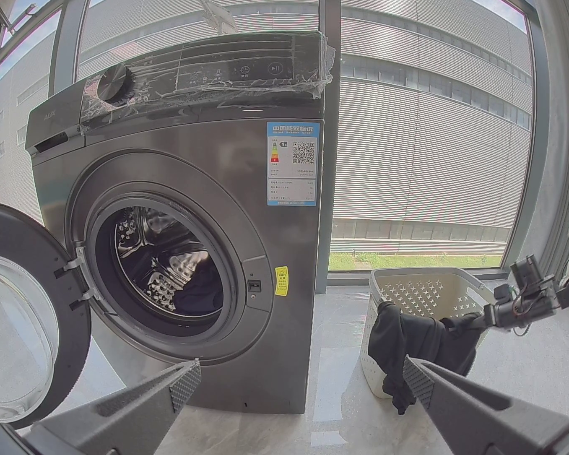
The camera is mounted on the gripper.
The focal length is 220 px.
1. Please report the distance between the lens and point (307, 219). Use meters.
0.301 m
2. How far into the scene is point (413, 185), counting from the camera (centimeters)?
103.1 cm
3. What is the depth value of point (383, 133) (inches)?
37.5 in
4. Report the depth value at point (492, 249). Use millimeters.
1171 mm
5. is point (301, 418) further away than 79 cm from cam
no
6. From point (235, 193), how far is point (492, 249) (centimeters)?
181.2 cm
